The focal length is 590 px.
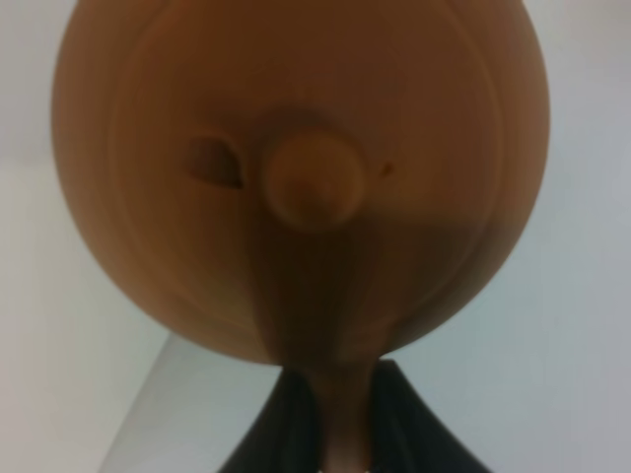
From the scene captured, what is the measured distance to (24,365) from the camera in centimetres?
29.9

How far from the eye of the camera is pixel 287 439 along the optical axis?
87 mm

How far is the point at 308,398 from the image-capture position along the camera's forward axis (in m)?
0.100

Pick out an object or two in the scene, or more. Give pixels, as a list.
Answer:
- brown teapot [301, 177]

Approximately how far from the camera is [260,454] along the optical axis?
8.4 cm

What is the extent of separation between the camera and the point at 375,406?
10.2cm
